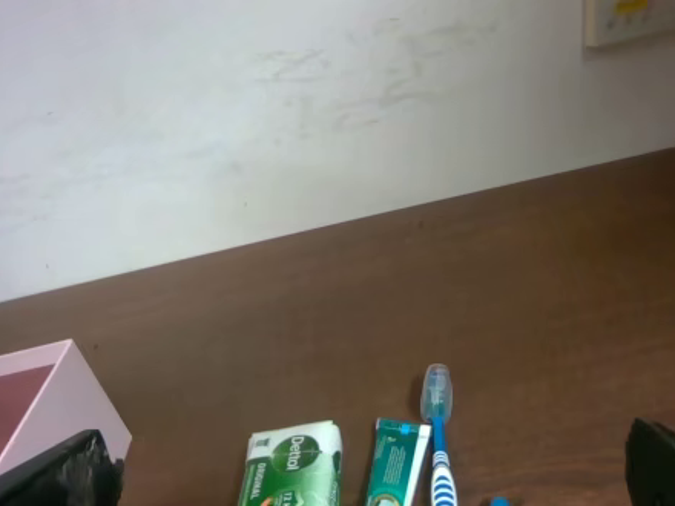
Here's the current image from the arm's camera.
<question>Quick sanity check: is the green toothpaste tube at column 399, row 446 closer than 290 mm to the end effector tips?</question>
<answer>yes</answer>
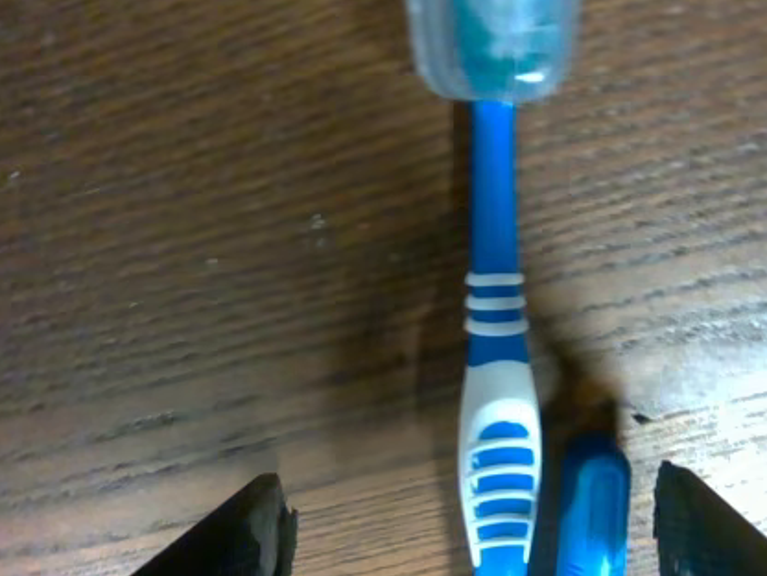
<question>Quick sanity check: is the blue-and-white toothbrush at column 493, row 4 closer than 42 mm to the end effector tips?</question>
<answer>no</answer>
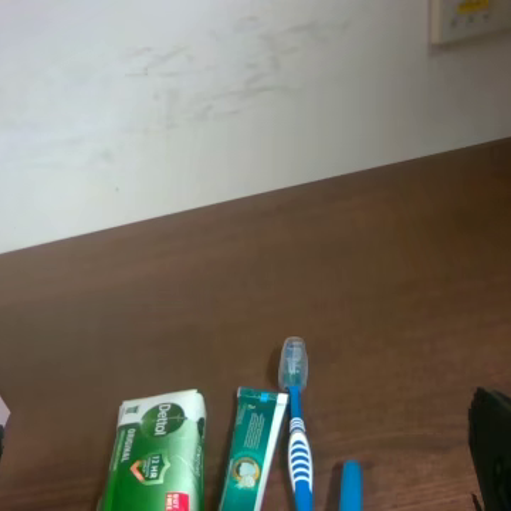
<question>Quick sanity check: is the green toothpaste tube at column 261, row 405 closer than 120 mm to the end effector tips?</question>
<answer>no</answer>
